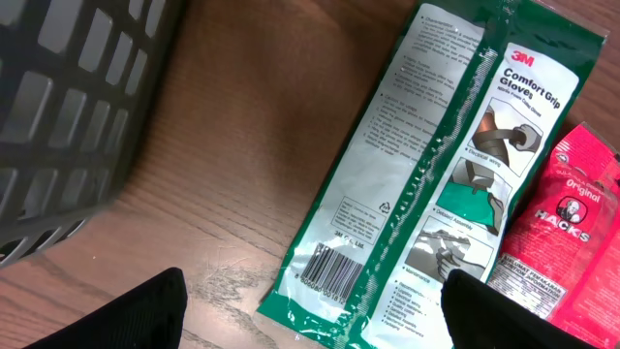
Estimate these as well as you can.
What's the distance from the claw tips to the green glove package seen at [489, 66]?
about 21.2 centimeters
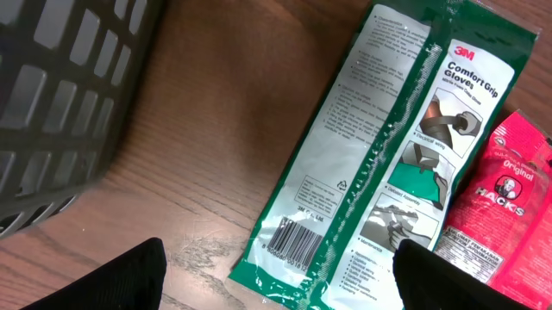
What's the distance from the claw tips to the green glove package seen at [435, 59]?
about 21.3 centimeters
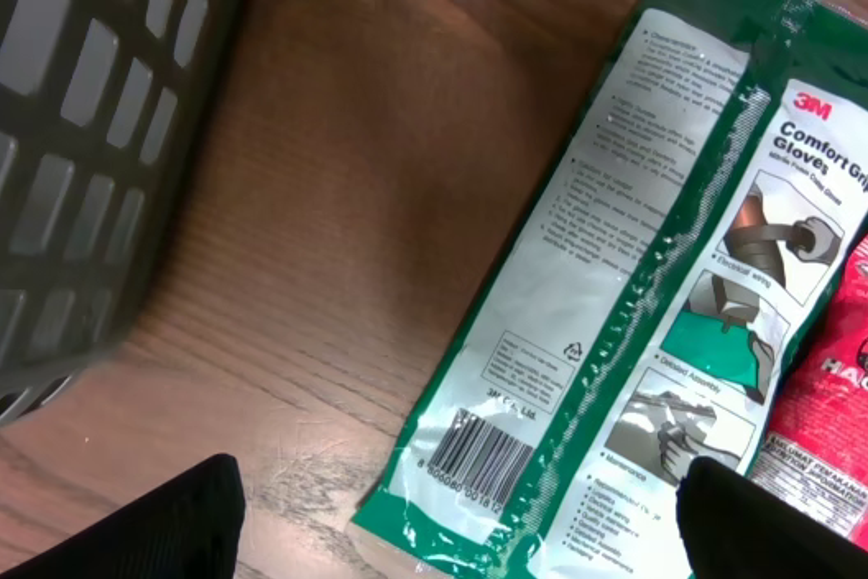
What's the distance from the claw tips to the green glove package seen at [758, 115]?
about 21.3 centimeters
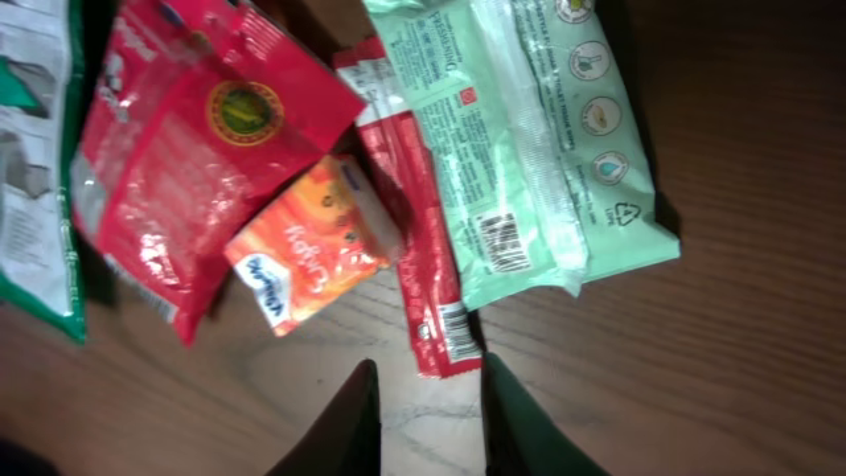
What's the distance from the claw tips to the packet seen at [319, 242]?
about 9.3 centimeters
